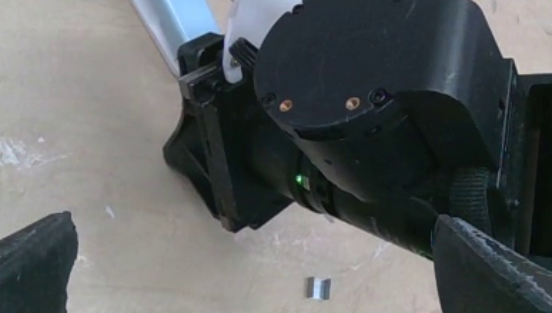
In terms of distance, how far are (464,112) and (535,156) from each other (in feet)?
0.19

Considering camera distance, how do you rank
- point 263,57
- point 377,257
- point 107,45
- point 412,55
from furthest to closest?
1. point 377,257
2. point 107,45
3. point 263,57
4. point 412,55

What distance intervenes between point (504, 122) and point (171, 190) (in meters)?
0.24

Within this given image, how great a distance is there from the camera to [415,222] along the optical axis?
0.713ft

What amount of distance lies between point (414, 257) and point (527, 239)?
0.833ft

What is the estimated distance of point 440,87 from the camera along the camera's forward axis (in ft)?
0.53

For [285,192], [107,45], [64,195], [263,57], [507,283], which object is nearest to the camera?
[507,283]

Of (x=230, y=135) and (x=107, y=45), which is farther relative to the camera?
(x=107, y=45)

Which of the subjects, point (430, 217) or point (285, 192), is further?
point (285, 192)

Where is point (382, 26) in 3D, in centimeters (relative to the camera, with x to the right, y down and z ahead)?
(3.2, -3.9, 17.9)

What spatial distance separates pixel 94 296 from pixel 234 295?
3.34 inches

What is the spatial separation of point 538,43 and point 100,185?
0.42m

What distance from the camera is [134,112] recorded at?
39.3 centimetres

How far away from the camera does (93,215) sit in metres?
0.37

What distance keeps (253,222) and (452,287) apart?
0.623 ft

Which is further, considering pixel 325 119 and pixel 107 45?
pixel 107 45

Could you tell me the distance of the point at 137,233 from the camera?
0.38 meters

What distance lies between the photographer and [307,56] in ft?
0.62

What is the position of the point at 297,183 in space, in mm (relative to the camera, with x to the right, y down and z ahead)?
(9, 12, 269)

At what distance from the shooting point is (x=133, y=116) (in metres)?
0.39

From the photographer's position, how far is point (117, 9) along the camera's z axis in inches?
15.95

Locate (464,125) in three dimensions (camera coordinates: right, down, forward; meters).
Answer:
(0.053, -0.009, 0.171)

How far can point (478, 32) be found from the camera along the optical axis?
6.86 inches
